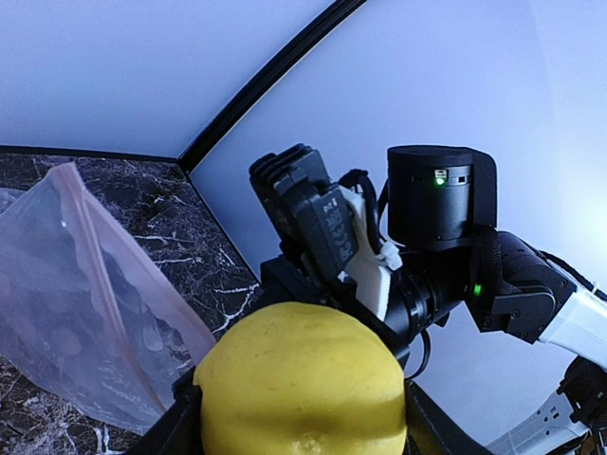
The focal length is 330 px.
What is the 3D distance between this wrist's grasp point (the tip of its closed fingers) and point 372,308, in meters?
0.072

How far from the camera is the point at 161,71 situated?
0.438 m

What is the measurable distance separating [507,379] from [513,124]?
18.86 inches

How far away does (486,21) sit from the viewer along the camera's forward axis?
45.0 centimetres

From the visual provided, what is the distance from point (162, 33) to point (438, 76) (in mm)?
465

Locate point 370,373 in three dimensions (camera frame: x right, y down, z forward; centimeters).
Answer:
(2.0, 3.9, 8.1)

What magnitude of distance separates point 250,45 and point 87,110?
30.2 centimetres

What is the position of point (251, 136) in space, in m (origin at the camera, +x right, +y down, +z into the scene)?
(-0.091, -0.191, 0.658)

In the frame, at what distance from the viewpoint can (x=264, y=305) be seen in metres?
0.166

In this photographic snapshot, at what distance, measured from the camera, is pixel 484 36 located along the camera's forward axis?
458mm

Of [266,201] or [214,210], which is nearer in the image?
[266,201]

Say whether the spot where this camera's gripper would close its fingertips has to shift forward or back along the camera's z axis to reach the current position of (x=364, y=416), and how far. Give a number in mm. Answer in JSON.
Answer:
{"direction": "back", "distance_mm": 18}

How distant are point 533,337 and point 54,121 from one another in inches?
23.36

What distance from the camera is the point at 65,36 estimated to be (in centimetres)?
27.4

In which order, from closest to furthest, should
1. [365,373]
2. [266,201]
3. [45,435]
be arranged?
[365,373] → [266,201] → [45,435]

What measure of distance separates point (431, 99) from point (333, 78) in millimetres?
190

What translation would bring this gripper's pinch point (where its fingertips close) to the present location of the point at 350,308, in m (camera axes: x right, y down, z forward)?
(0.025, -0.014, 0.066)

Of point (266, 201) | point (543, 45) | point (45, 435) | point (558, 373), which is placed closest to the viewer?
point (266, 201)

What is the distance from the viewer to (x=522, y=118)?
0.452 meters

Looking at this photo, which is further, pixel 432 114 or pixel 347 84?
pixel 347 84

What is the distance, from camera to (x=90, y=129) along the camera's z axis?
0.427 meters

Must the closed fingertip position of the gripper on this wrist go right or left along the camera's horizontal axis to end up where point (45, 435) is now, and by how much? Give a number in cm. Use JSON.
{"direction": "left", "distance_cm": 21.0}

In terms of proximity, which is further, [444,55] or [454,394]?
[454,394]

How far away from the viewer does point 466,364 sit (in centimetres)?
52.8

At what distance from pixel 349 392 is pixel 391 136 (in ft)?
1.773

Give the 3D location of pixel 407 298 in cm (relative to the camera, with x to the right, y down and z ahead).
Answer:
(6.6, 4.1, 18.3)

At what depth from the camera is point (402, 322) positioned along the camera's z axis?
0.582 feet
